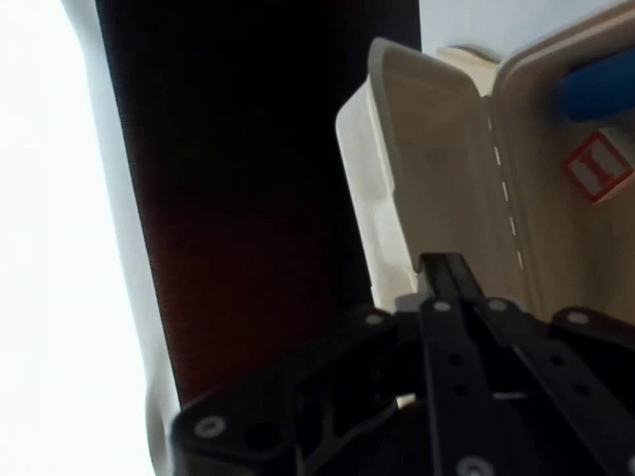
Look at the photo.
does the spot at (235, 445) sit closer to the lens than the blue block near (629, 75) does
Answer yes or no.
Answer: yes
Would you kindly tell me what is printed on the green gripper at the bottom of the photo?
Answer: The gripper at the bottom is actually black, not green, and I can't see any printing on it.
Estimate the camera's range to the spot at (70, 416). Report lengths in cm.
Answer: 86.1
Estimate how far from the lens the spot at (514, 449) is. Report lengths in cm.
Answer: 8.0
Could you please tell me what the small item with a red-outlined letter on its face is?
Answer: A letter block
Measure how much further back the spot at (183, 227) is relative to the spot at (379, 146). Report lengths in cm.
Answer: 68.7
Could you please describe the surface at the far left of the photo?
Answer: A bright white, overexposed area
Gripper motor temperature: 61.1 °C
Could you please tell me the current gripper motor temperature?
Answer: 61.1 °C
